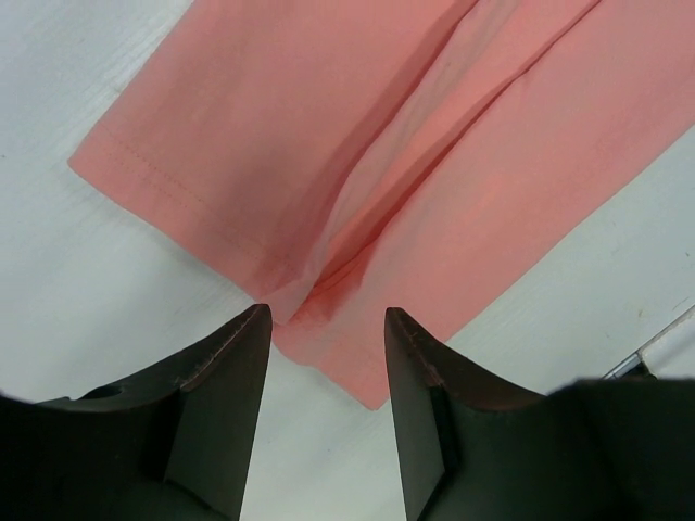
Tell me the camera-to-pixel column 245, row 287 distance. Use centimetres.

Roughly 22.4 centimeters.

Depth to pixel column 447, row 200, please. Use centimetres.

Roughly 22.2 centimeters.

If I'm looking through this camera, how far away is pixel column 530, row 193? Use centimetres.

Roughly 23.1 centimeters.

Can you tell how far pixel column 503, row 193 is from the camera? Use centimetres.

Roughly 22.8 centimeters.

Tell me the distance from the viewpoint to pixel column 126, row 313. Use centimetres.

Roughly 22.1 centimeters.

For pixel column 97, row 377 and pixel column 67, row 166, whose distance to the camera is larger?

Pixel column 97, row 377.

